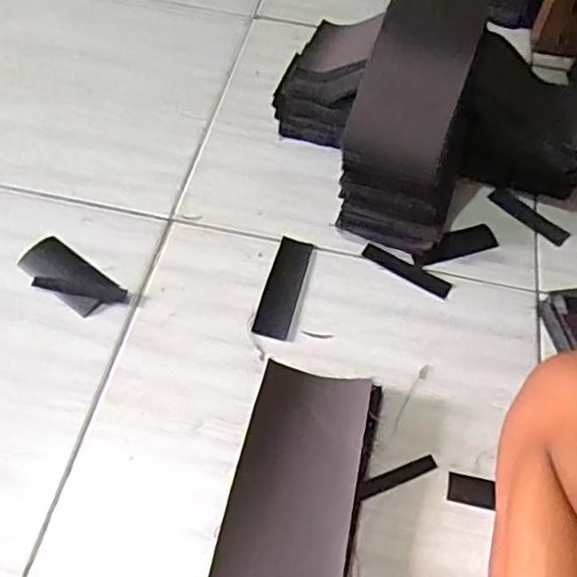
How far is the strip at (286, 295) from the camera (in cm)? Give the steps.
Edges: (299, 241), (271, 339)
Real size ≈ 10.5 cm
Apparent size = sqrt((299 - 271)^2 + (339 - 241)^2) = 102 px
Focal length ≈ 640 px
Distance from the camera = focal length * real size / apparent size = 640 * 10.5 / 102 = 65.9 cm
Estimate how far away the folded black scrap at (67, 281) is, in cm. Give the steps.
Edges: (39, 241), (125, 305)
Real size ≈ 10.8 cm
Apparent size = sqrt((125 - 39)^2 + (305 - 241)^2) = 107 px
Distance from the camera = focal length * real size / apparent size = 640 * 10.8 / 107 = 64.6 cm
